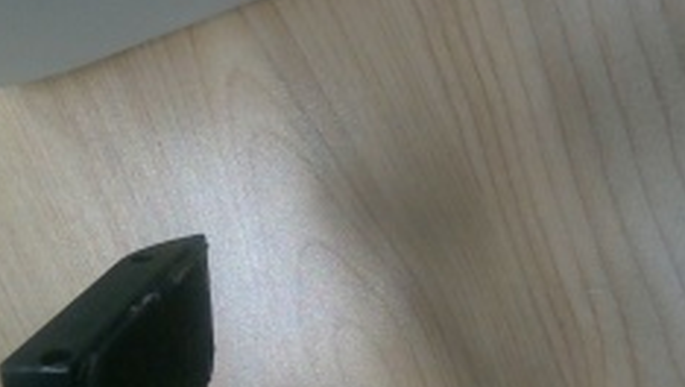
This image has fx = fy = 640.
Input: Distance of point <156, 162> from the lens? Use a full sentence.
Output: Point <156, 162> lies at roughly 163 mm from the camera.
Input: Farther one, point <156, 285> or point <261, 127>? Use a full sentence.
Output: Comparing how far point <156, 285> and point <261, 127> are from the camera, the farther is point <261, 127>.
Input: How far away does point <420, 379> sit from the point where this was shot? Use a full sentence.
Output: From the viewpoint of this photo, point <420, 379> is 159 mm away.
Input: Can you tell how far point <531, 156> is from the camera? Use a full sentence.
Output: Point <531, 156> appears at a camera distance of 152 mm.
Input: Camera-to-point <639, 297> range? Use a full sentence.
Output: In camera coordinates, point <639, 297> has a depth of 151 mm.
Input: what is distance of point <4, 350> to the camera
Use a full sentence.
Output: The estimated depth of point <4, 350> from the camera is 170 mm.
